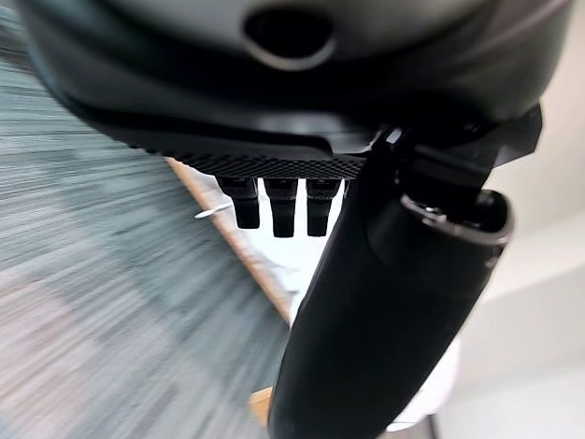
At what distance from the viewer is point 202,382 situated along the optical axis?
0.750 metres

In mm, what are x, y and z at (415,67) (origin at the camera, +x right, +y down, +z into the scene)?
(22, -27, 50)

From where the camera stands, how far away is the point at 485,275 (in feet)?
0.201

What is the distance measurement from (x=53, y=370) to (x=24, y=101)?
0.682 metres

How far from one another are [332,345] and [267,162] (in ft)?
0.175

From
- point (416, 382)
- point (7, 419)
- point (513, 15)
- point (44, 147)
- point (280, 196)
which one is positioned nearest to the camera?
point (513, 15)

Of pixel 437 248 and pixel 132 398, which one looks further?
pixel 132 398

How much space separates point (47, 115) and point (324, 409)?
3.418 feet

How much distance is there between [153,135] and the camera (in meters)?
0.064

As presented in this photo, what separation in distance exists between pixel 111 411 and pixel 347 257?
732mm

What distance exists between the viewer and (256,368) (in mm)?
908

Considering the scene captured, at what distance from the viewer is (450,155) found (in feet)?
0.201

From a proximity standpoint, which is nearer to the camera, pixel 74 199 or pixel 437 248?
pixel 437 248

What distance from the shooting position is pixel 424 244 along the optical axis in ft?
0.195

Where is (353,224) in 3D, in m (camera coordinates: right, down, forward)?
(0.015, 0.001, 0.068)

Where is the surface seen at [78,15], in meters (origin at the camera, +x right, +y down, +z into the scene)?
(-0.033, -0.031, 0.046)

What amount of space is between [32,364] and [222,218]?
18.07 inches

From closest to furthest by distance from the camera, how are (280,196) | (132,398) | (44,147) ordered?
1. (280,196)
2. (132,398)
3. (44,147)

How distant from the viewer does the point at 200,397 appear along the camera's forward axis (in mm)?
723

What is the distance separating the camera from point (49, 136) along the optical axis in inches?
30.88

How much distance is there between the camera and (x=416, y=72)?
0.051m

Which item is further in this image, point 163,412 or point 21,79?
point 21,79
